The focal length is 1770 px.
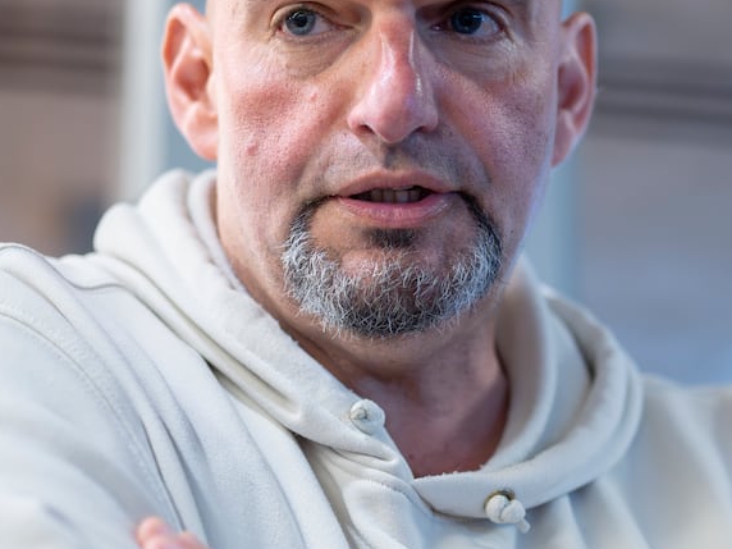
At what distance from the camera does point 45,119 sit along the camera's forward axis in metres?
4.94

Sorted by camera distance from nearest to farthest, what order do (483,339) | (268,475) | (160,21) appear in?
(268,475)
(483,339)
(160,21)

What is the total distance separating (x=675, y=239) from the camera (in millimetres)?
5923

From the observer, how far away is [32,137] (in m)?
5.06

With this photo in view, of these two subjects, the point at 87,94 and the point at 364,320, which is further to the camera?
the point at 87,94

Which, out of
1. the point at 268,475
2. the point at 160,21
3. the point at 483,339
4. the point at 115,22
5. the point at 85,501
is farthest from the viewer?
the point at 115,22

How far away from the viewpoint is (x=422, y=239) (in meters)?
1.27

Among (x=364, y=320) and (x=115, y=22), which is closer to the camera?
(x=364, y=320)

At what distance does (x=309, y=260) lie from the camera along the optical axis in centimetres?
128

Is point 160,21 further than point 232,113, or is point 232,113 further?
point 160,21

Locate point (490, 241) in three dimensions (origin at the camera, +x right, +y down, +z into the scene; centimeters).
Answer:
(9, -2, 130)

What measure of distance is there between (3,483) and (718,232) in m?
5.15

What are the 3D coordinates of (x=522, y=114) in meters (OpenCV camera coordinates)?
(0.12, -0.12, 1.31)

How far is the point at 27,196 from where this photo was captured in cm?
546

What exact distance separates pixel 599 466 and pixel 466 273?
180mm

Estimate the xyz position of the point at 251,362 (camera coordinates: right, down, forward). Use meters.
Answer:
(-0.08, 0.06, 1.23)

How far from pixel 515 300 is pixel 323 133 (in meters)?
0.28

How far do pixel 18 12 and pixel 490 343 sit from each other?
10.7 feet

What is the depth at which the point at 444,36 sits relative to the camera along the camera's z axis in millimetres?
1307

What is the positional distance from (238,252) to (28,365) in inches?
13.9

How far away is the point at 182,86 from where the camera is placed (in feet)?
4.97

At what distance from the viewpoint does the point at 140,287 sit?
4.24 feet

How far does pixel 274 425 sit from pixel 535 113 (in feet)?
1.02
